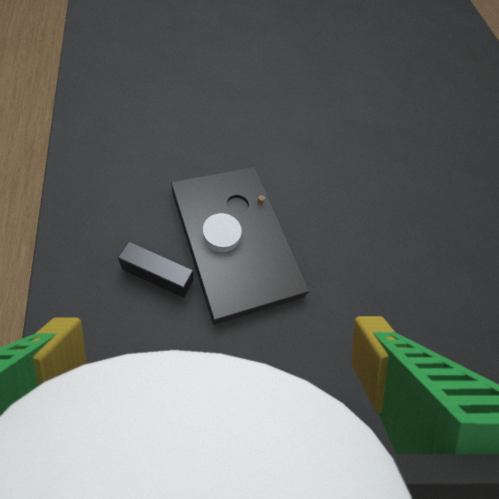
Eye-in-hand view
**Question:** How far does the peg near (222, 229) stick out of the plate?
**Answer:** Approx. 0.4 inches

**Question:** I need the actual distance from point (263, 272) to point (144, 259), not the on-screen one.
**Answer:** Approx. 4.2 inches

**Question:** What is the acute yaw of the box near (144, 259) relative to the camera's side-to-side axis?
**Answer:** Approx. 23 degrees

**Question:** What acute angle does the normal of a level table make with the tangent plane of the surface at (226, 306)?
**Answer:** Approx. 90 degrees

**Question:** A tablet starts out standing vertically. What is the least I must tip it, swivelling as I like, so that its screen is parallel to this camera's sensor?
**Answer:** Approx. 61 degrees

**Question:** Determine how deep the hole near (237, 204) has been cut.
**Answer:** Approx. 0.2 inches

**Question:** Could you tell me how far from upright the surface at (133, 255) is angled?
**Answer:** Approx. 90 degrees

